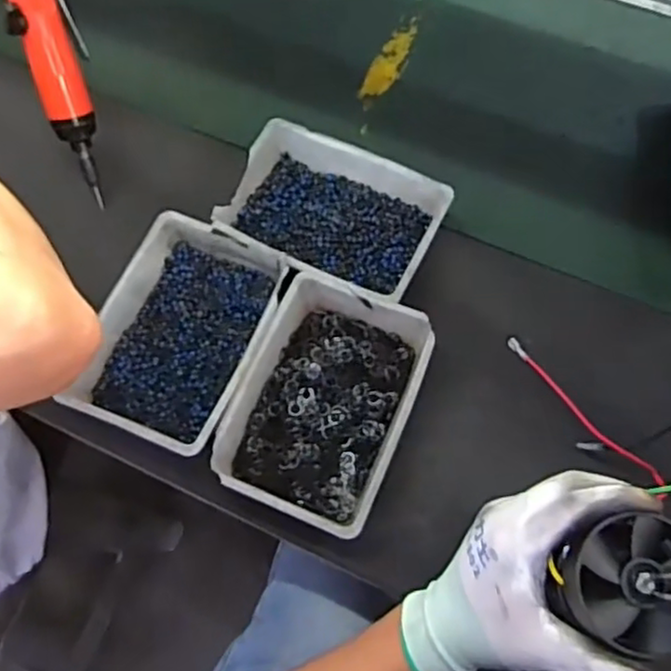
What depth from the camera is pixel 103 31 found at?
0.779m

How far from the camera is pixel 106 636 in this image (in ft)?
3.881

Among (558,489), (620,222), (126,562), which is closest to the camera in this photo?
(558,489)

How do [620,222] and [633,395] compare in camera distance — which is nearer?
[633,395]

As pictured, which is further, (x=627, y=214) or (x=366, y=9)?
(x=366, y=9)

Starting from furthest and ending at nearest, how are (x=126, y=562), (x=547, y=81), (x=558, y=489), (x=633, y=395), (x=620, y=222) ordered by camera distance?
(x=126, y=562), (x=547, y=81), (x=620, y=222), (x=633, y=395), (x=558, y=489)

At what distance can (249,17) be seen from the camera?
32.57 inches

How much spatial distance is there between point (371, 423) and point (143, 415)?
0.203 metres

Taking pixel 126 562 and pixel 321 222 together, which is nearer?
pixel 321 222

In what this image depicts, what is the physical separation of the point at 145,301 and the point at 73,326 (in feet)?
1.099

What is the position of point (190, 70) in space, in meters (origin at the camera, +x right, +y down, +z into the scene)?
(-0.165, -0.301, 0.784)

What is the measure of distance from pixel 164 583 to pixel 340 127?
0.931 m

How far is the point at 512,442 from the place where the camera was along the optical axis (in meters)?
0.615

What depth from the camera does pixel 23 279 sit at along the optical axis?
327 mm

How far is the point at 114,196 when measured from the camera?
0.743m

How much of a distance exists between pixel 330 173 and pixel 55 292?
0.436 metres

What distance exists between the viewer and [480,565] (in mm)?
392

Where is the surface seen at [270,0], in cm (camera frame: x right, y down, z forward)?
(-7.9, -41.1, 84.4)

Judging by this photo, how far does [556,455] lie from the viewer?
0.598 m

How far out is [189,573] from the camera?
4.307 ft

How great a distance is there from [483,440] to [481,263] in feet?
0.560

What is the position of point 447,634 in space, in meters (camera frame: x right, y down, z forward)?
(0.068, 0.181, 0.408)

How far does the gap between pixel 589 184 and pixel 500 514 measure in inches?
19.87
